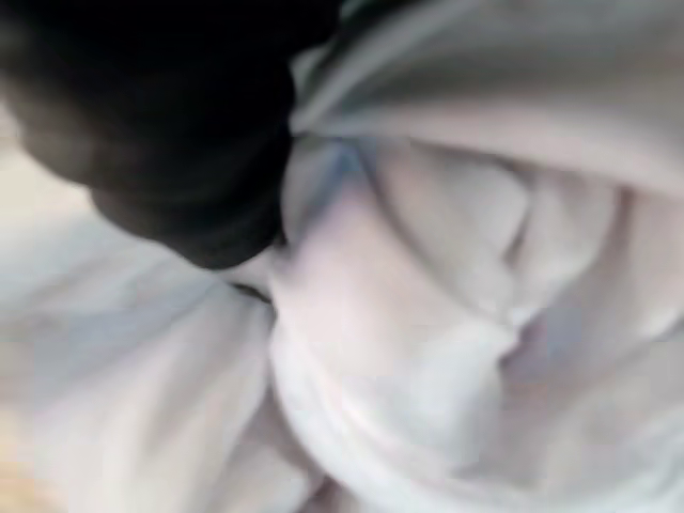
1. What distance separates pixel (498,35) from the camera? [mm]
Approximately 73 millimetres.
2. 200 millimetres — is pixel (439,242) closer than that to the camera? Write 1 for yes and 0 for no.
1
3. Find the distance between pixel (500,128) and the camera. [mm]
Approximately 74 millimetres.
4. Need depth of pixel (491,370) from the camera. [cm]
Approximately 7.7 centimetres.
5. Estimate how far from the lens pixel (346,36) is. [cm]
Approximately 6.4 centimetres.
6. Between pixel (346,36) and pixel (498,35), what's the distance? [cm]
Approximately 3.6 centimetres.
